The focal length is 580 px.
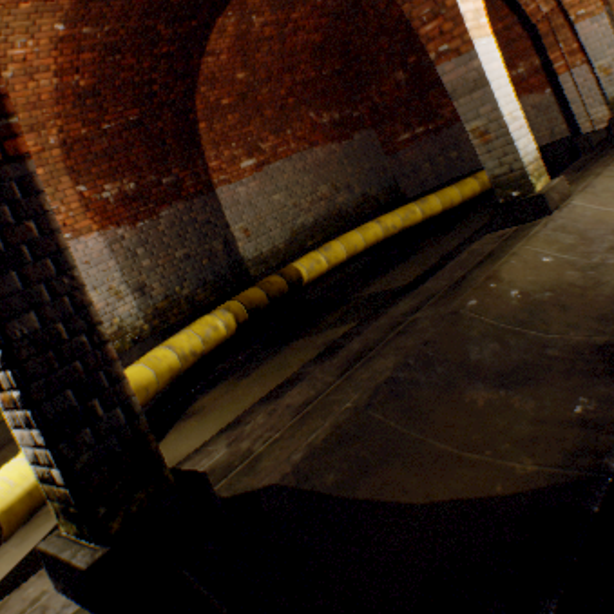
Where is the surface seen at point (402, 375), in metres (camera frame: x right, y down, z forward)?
(0.57, 0.39, 3.61)

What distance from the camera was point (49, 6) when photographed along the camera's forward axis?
6100 mm

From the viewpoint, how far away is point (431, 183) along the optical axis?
12.2 m

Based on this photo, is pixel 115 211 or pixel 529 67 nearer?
pixel 115 211

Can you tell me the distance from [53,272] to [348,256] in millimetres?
7280

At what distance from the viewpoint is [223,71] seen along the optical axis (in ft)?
29.8

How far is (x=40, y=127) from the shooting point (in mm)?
7149

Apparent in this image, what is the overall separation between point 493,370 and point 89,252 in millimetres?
5940

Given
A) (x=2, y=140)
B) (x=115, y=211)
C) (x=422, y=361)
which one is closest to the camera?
(x=2, y=140)

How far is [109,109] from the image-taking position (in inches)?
307

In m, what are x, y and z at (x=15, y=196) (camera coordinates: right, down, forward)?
(-1.28, -0.49, 2.47)

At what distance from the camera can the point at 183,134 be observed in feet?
29.1

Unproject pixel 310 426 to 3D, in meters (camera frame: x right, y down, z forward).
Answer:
(0.02, 0.65, 3.42)

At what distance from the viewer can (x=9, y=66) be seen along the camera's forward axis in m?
6.41

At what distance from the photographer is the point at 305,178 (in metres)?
10.7

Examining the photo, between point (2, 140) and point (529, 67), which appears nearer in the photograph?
point (2, 140)

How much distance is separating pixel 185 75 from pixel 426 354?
21.9 ft

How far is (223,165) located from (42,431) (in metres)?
7.53

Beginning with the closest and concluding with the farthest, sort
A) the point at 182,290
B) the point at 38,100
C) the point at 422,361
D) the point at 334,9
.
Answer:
the point at 422,361, the point at 38,100, the point at 182,290, the point at 334,9

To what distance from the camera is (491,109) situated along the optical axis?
5655 mm

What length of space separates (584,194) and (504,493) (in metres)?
4.32

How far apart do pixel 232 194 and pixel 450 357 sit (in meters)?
6.52

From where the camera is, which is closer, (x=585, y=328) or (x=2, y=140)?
(x=2, y=140)
